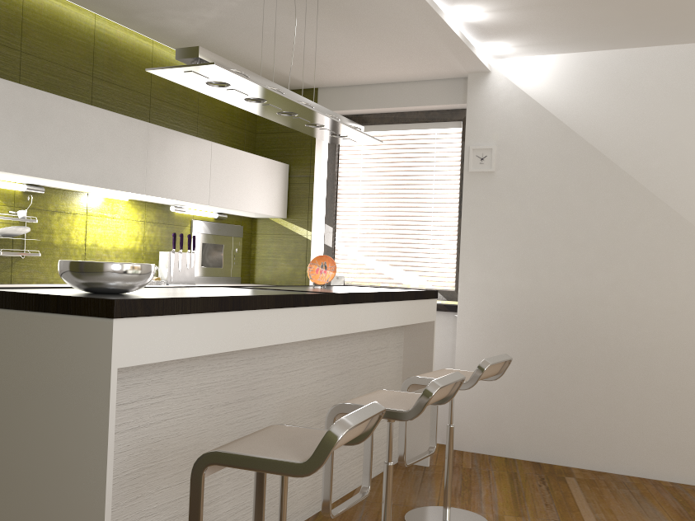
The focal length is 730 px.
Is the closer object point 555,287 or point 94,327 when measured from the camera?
point 94,327

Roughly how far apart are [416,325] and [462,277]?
641 millimetres

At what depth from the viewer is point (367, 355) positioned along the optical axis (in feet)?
13.9

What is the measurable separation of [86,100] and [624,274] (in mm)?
3515

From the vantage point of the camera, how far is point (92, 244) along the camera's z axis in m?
4.43

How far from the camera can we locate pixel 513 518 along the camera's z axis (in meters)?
3.76

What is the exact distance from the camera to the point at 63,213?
421 cm

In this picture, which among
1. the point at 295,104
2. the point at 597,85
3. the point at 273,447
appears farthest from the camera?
the point at 597,85

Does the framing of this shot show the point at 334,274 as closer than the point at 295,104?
No

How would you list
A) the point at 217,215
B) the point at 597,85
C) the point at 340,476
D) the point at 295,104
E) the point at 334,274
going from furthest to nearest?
the point at 217,215 → the point at 597,85 → the point at 334,274 → the point at 340,476 → the point at 295,104

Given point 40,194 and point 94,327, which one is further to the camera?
point 40,194

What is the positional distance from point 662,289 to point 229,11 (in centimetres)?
313

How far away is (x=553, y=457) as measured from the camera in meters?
4.87

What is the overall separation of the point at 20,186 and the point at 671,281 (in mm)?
3882

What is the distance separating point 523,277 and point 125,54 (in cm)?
298

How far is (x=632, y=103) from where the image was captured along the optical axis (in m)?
4.73

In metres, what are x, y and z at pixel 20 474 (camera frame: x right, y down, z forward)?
(-0.98, 0.64, 2.17)

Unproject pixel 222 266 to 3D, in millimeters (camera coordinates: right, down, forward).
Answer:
(-969, 48, 5651)

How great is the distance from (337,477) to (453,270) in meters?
2.12

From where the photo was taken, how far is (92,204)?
4.42 meters

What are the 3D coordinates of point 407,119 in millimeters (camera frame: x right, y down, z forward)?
(465, -1091, 5662)

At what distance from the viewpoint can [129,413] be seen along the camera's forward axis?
7.91 ft

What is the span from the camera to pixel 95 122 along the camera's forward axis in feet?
13.0
